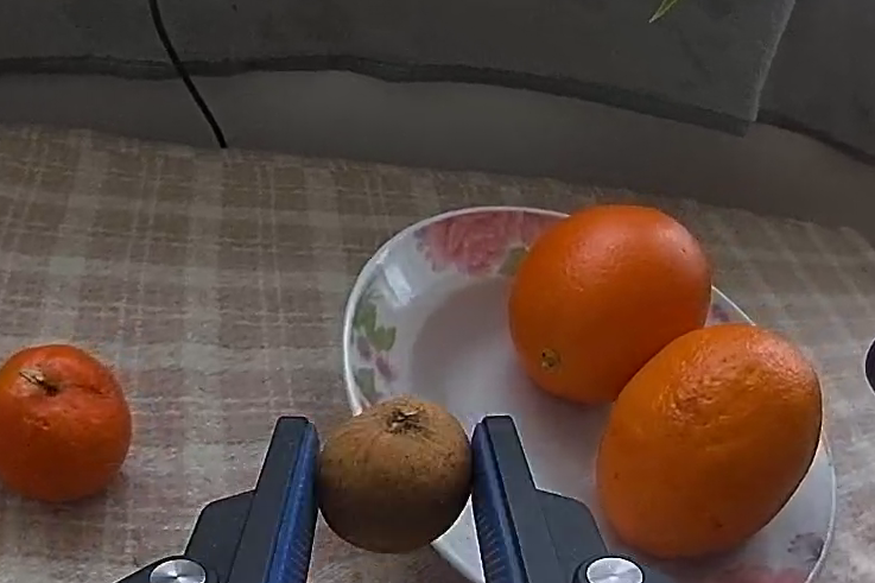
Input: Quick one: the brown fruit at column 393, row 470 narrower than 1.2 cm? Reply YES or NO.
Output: NO
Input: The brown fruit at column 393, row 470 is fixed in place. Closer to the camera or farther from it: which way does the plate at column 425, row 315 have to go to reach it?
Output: closer
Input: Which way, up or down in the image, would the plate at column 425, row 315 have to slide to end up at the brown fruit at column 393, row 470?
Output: down
